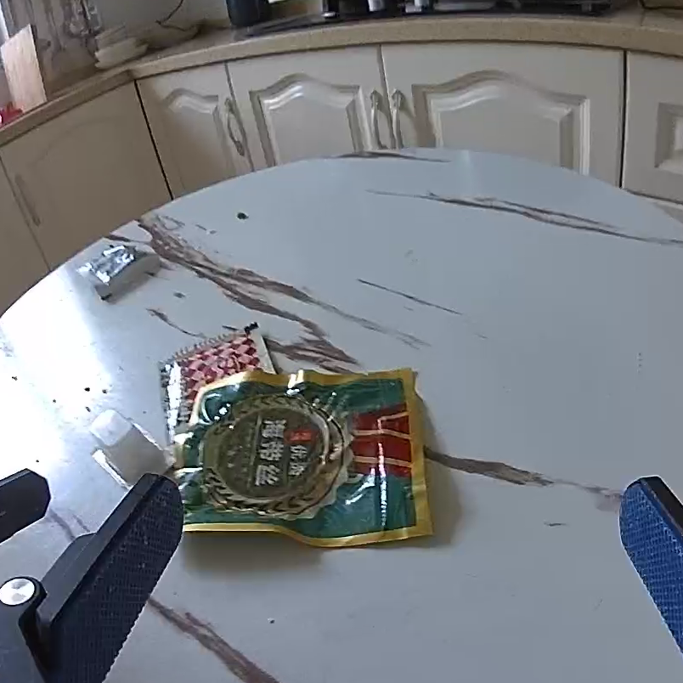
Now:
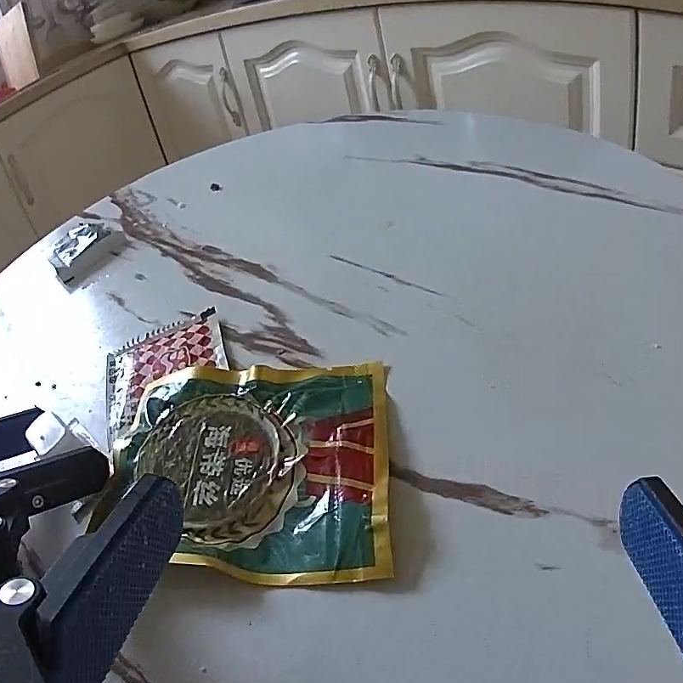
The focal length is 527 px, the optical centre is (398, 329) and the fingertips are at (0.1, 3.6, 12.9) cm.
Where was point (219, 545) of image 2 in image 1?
[282, 516]
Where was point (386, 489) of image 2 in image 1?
[422, 466]
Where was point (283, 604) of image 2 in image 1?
[339, 561]
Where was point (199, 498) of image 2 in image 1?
[261, 479]
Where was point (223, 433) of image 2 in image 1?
[279, 426]
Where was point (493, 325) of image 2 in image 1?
[502, 338]
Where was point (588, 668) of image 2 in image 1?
[595, 604]
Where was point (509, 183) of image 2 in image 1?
[511, 218]
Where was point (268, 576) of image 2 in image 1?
[327, 539]
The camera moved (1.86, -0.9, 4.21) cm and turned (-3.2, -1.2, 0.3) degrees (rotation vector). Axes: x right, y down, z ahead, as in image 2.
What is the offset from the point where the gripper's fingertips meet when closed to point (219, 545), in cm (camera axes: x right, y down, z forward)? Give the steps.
Same point in image 1: (282, 516)
Lens distortion: too large to triangulate
Estimated depth: about 16.2 cm
Right of the camera: about -6.1 cm
Down from the camera: about 7.4 cm
Offset = (right, down, depth) - fingertips = (-6.1, 7.4, 16.2) - (0.1, 3.6, 12.9) = (-6.2, 3.8, 3.3) cm
Would the fingertips close on that exact spot? no
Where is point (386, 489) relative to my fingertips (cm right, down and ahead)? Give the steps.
Same point in image 1: (422, 466)
Lens distortion: small
With the camera's turn undone = (422, 466) rotated by (3.2, 1.2, -0.3) degrees = (433, 435)
Parallax in y = 435 - 489 = -54 px
Pixels from centre = 435 - 329 = 106 px
Depth = (focal length * move down - pixels from centre * move ahead) / parallax = (527 * (-0.9) - 106 * 4.21) / (-54) = (-474.3 - 446.26) / (-54) = -920.56 / (-54) = 17.0 cm
Right of the camera = (x - centre x) * depth / focal length = (386 - 398) * 17.0 / 527 = -0.4 cm
Down from the camera = (y - centre y) * depth / focal length = (489 - 329) * 17.0 / 527 = 5.2 cm
Offset = (right, down, depth) - fingertips = (-0.4, 5.2, 17.0) - (0.1, 3.6, 12.9) = (-0.5, 1.6, 4.1) cm
Would the fingertips close on that exact spot? no
